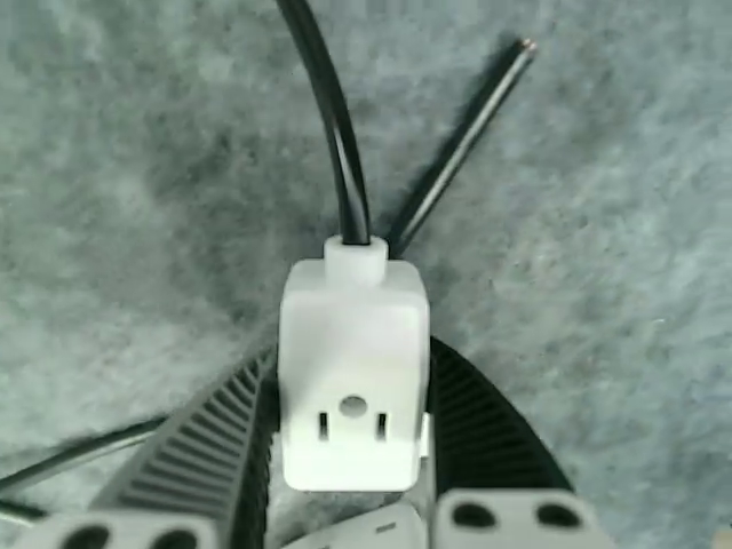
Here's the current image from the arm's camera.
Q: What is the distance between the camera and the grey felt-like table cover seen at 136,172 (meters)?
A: Approximately 0.104 m.
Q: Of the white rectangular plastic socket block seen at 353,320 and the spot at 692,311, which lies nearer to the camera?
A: The white rectangular plastic socket block seen at 353,320.
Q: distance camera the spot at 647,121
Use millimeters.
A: 113 mm or so.
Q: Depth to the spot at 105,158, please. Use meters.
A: I'd estimate 0.102 m.
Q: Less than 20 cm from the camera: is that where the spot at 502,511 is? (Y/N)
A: Y.
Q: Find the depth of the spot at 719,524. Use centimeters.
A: Its depth is about 18.5 cm.
